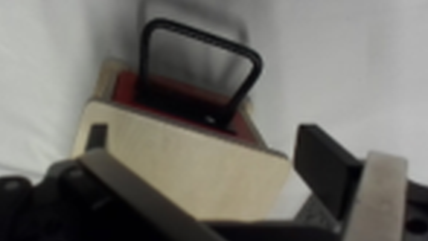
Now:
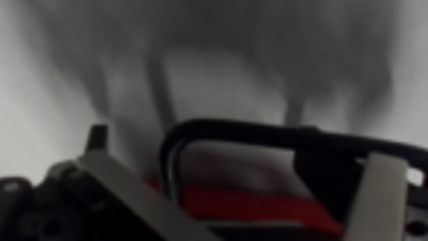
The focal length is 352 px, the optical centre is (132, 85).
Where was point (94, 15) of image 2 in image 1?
out of view
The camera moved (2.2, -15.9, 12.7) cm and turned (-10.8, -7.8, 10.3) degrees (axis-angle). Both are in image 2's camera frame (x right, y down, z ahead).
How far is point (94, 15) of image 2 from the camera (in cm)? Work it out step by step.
Match in image 1: out of view, so can't triangulate
Depth by eye ≈ 14.8 cm
